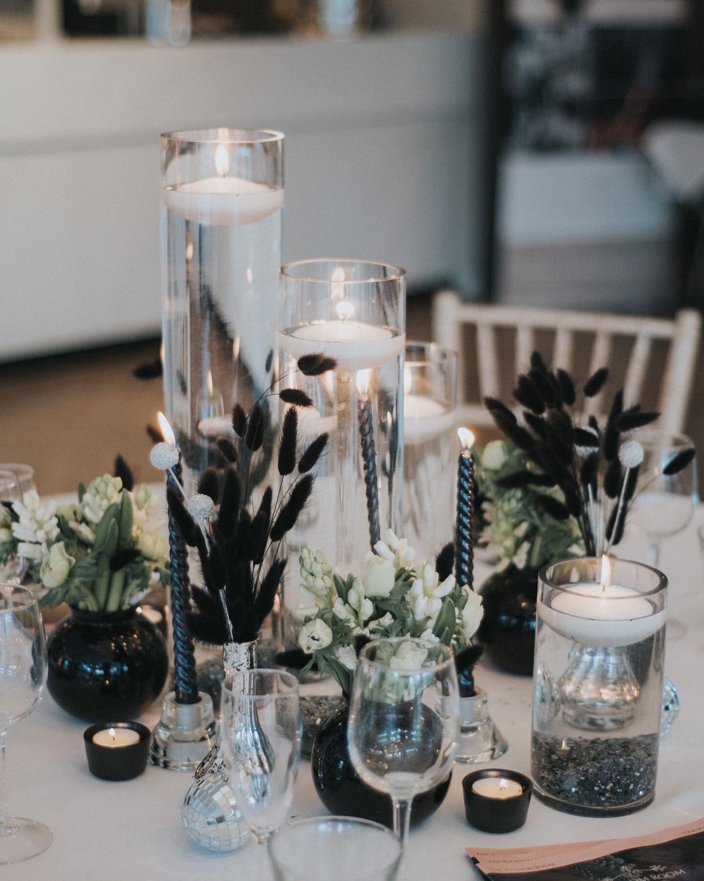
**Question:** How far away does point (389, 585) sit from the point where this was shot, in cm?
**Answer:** 146.1

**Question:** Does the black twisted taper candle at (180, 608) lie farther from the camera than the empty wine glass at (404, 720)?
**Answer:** Yes

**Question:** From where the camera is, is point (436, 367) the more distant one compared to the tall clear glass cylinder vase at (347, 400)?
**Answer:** Yes

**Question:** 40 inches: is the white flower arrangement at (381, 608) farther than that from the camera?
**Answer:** Yes

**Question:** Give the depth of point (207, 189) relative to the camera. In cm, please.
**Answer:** 172.2

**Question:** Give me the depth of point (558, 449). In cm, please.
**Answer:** 166.8

